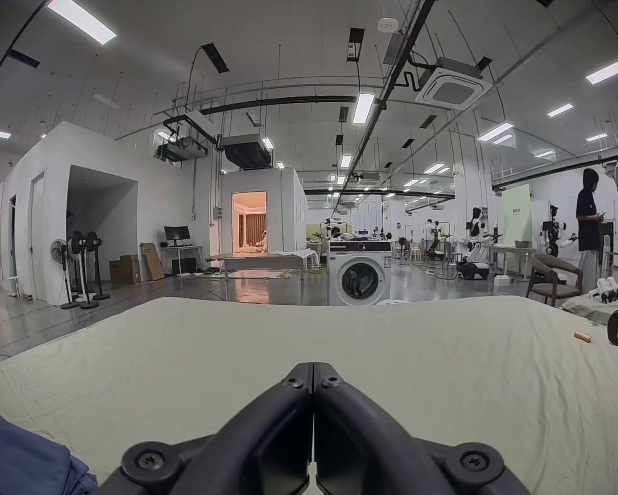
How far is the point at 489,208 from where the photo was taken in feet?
19.472

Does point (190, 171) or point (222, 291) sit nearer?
point (222, 291)

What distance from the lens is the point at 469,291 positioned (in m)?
3.354

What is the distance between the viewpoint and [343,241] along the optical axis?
2.134 meters

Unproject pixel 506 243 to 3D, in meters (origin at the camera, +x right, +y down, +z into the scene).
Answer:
(4.752, -0.169, 4.349)

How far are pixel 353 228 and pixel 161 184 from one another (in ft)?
20.651

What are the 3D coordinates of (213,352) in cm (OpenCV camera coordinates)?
(-26.4, 28.6, 56.8)

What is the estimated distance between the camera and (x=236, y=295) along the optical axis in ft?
11.886

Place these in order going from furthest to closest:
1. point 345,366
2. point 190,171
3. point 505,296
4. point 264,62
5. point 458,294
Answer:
point 190,171
point 264,62
point 458,294
point 505,296
point 345,366

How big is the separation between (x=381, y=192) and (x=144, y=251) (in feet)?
24.594

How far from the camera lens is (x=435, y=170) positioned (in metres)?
7.750

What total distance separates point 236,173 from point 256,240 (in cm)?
227.7

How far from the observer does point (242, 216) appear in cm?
750.6

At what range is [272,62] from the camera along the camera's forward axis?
463.5 cm

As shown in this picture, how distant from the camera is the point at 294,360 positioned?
1.798 ft

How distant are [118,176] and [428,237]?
9.308 m

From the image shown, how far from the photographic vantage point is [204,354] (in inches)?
21.82

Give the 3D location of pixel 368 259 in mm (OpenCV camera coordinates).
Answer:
(549, 110, 2115)

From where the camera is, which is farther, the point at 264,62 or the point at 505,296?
the point at 264,62

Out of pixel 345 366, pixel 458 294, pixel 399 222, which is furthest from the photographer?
pixel 399 222

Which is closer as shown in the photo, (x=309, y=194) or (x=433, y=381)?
(x=433, y=381)

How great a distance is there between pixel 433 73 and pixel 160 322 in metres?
4.153

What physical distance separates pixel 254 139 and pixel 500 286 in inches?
253.81
